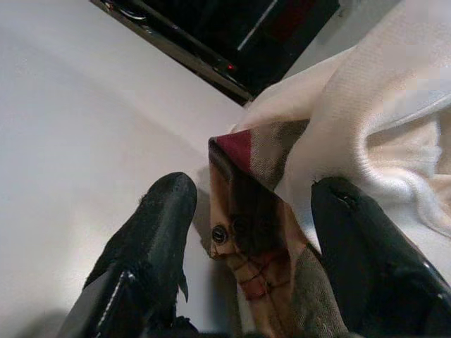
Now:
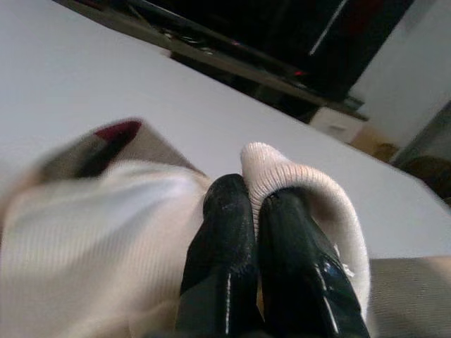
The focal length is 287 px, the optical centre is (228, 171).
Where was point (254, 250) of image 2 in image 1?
on the gripper
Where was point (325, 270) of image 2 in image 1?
on the gripper
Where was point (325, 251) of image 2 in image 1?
on the gripper
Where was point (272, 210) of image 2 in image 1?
on the gripper
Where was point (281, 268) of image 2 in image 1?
on the gripper
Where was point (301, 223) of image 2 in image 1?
on the gripper
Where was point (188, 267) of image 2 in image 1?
on the gripper
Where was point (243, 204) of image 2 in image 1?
on the gripper
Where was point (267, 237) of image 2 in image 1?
on the gripper
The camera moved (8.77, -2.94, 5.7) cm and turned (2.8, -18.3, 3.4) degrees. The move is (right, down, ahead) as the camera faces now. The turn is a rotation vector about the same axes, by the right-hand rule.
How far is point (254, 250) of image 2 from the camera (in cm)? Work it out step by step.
Match in image 1: it moves with the camera, so can't triangulate
Estimated depth ~ 6.7 cm
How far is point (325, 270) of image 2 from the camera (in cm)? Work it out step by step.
Match in image 1: it moves with the camera, so can't triangulate
Estimated depth ~ 5.9 cm
